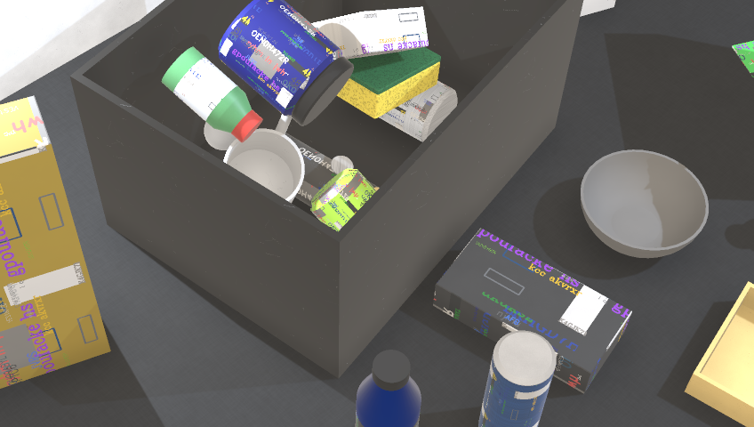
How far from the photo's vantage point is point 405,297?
46.23 inches

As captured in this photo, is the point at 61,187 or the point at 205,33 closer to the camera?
the point at 61,187

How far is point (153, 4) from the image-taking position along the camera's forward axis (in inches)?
58.81

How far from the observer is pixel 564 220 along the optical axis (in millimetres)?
1249

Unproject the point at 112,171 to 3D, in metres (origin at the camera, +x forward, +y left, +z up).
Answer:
(1.131, 0.252, 0.040)

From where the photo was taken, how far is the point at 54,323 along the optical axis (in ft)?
3.50

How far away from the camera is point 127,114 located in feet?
3.39

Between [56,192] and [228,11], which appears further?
[228,11]

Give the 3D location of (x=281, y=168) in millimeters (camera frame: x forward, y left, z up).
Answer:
(1208, 97, 46)

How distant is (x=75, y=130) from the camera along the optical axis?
1.30m

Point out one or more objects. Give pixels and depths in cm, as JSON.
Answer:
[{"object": "coin", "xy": [340, 164], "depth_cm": 120.8}]

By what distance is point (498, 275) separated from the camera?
115.6 cm

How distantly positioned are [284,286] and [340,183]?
0.12 meters

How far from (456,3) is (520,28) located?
0.08 metres

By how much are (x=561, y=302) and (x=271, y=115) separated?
397 millimetres

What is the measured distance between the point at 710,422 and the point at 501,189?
0.33m

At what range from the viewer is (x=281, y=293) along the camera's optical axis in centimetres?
107.9
